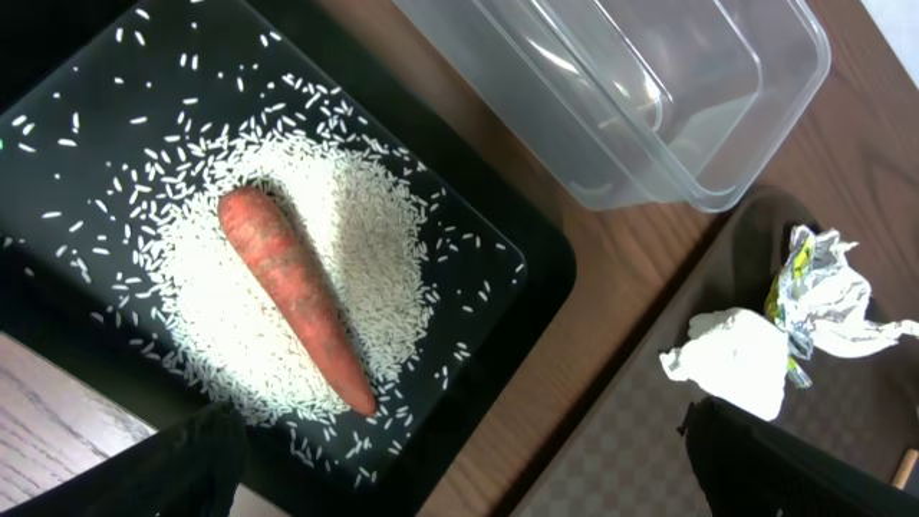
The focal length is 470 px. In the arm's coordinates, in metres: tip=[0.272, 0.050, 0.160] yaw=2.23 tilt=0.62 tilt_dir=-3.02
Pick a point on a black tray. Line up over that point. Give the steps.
Black tray: at (43, 320)
Where the gripper would land: (355, 341)
Gap right in the image ≈ -0.134 m
Gap up in the image ≈ 0.013 m
Image right, in the arm's axes = (cos(yaw), sin(yaw)) = (cos(2.23), sin(2.23)) = (-0.612, 0.790)
Image up, in the arm's axes = (-sin(yaw), cos(yaw)) = (-0.790, -0.612)
Move = gap right · image right + gap up · image up = -0.134 · (-0.612, 0.790) + 0.013 · (-0.790, -0.612) = (0.072, -0.114) m
Target = tip + move = (0.272, 0.050) + (0.072, -0.114) = (0.344, -0.064) m
Length of the move = √(0.072² + (-0.114)²) = 0.135 m
Lined up before moving (within 0.02 m)? 0.135 ≥ 0.02, so no
